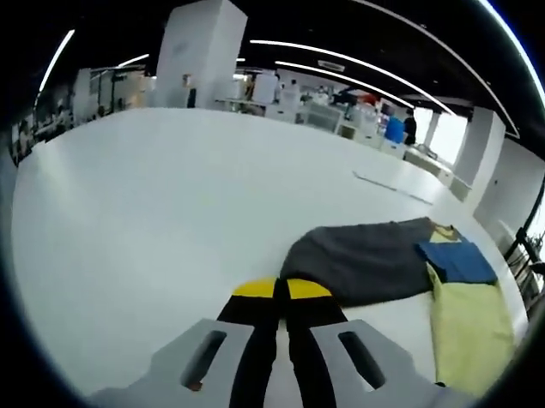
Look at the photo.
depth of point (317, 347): 5 cm
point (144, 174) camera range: 27 cm
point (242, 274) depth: 16 cm
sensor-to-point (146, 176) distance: 27 cm
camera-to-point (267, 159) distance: 41 cm
